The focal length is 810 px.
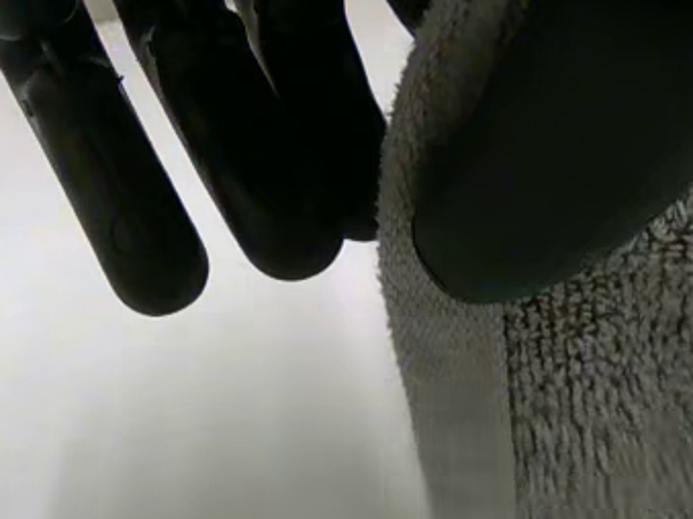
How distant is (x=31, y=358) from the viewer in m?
0.340

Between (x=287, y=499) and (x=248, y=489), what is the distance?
0.015 metres

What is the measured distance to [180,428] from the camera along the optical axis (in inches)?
11.64

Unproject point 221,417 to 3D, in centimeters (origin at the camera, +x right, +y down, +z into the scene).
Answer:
(-4.6, 5.8, 29.6)

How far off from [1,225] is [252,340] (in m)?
0.174

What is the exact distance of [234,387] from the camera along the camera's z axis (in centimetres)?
30.6

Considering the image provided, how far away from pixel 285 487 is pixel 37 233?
0.706 feet

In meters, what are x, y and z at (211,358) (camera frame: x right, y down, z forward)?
(-0.053, 0.040, 0.321)

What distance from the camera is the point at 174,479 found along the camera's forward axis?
0.278 m

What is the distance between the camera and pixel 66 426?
306 millimetres

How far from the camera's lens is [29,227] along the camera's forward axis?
0.416 meters

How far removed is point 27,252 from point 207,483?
18.3cm

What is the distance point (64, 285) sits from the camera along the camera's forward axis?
37.5 centimetres

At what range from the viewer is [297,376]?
30.4cm

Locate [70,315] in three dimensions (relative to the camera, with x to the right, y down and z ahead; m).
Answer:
(-0.121, 0.025, 0.357)

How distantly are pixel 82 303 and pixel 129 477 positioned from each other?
0.348 ft

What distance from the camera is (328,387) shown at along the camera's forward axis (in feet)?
0.978
